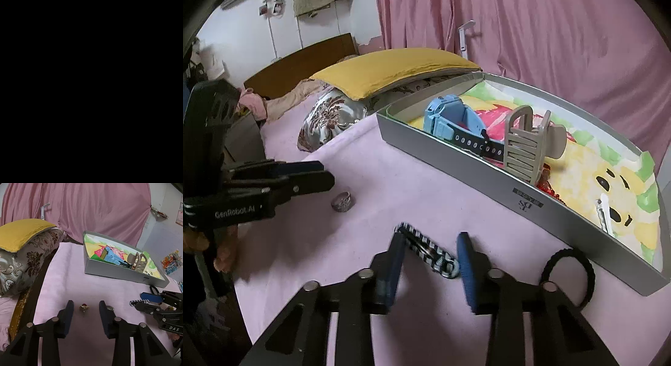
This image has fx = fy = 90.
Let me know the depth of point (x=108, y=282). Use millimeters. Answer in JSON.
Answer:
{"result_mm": 183}
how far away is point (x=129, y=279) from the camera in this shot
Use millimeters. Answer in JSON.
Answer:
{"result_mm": 204}
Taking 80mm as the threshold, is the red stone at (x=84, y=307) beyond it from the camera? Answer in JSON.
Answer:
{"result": true}
